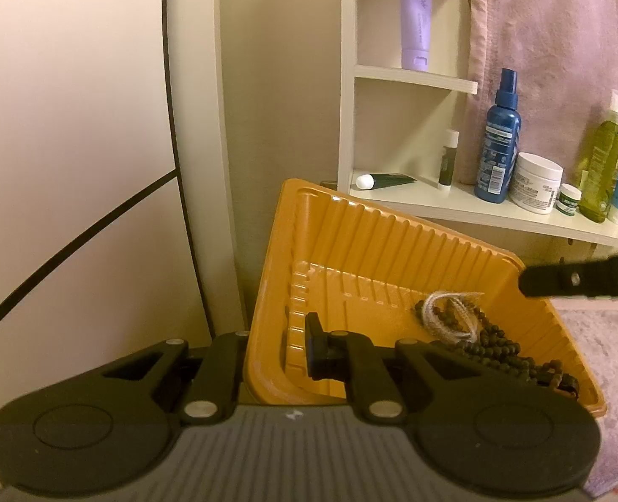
When the spot at pixel x=87, y=94 and the spot at pixel x=117, y=244 are compared by distance to the camera, the closer is the spot at pixel x=87, y=94.
Looking through the camera, the spot at pixel x=102, y=287 is about 26.3 cm away.
From the camera, the spot at pixel x=513, y=132 is more distant than the spot at pixel x=80, y=271 by 3.6 cm.
The spot at pixel x=50, y=128 has a depth from the camera of 17.3 cm.
Along the camera's viewing axis, the spot at pixel x=363, y=86 is 33.0 cm out.
